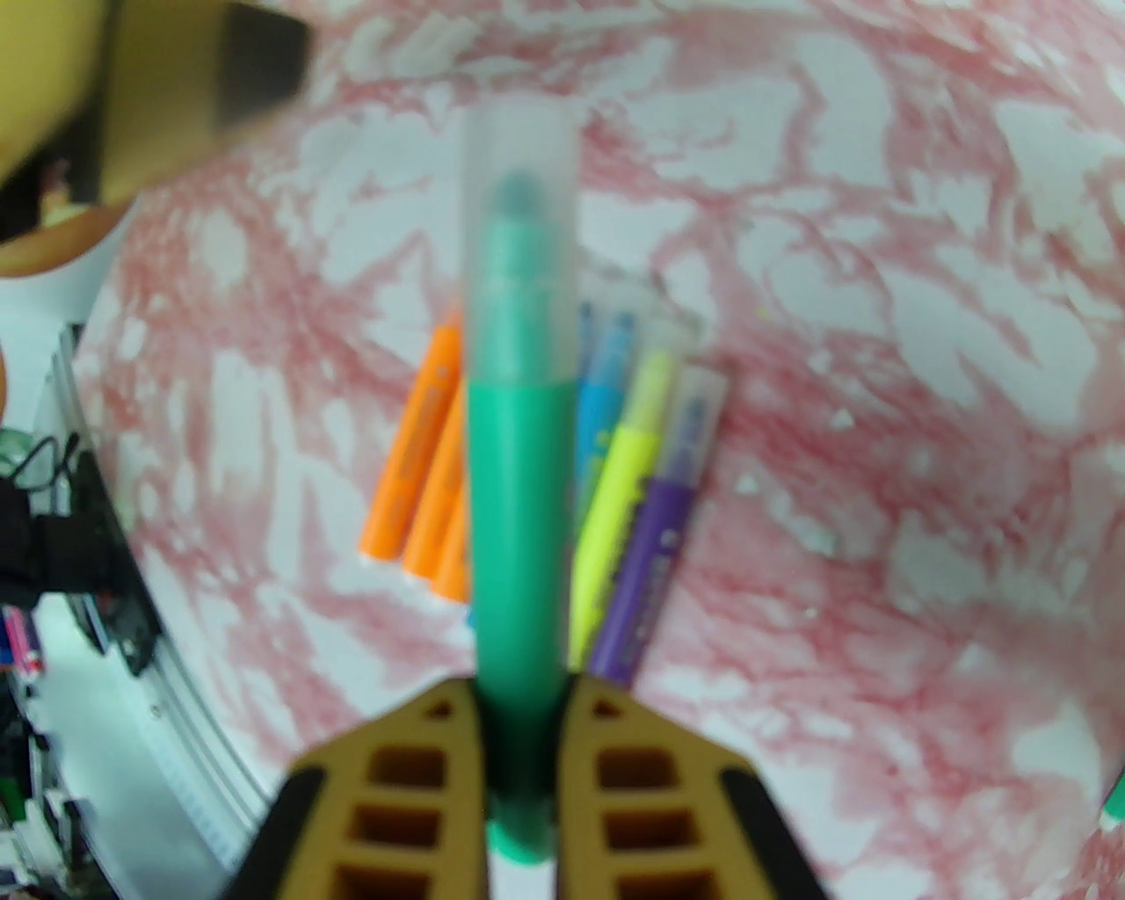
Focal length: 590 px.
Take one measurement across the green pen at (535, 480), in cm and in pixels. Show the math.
Real span: about 1.3 cm
Opposite edges: (470, 480), (571, 480)
Span in pixels = 571 - 470 = 101 px
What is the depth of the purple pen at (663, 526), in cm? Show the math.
Real span: about 1.5 cm
Opposite edges: (637, 518), (683, 533)
Span in pixels = sqrt((683 - 637)^2 + (533 - 518)^2) = 48 px
Depth = focal length * real span / span in pixels = 590 * 1.5 / 48 = 18.4 cm
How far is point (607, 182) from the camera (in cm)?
20.8
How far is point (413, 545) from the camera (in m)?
0.207
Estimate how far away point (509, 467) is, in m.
0.071
